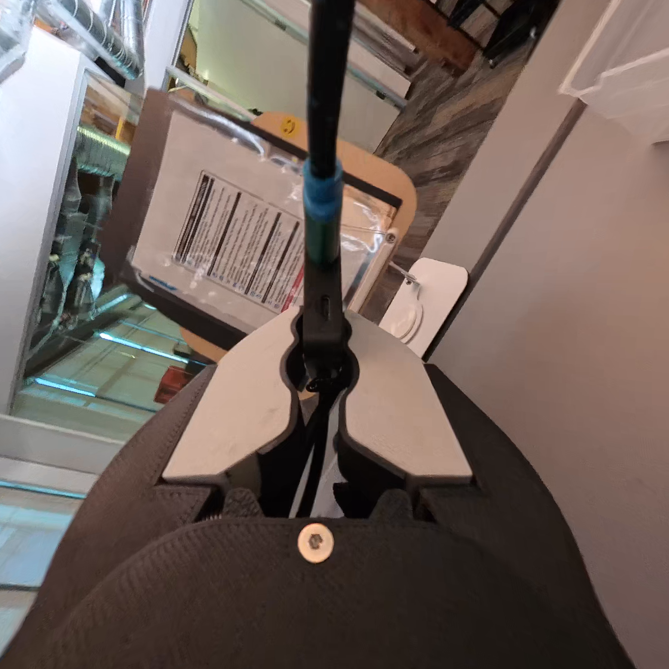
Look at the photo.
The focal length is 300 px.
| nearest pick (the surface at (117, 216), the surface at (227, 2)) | the surface at (117, 216) |
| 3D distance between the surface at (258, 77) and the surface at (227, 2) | 65.0 cm |
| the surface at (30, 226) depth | 213.5 cm |
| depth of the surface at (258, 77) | 354.7 cm |
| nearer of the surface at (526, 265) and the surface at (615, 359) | the surface at (615, 359) |
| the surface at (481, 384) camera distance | 34.4 cm |
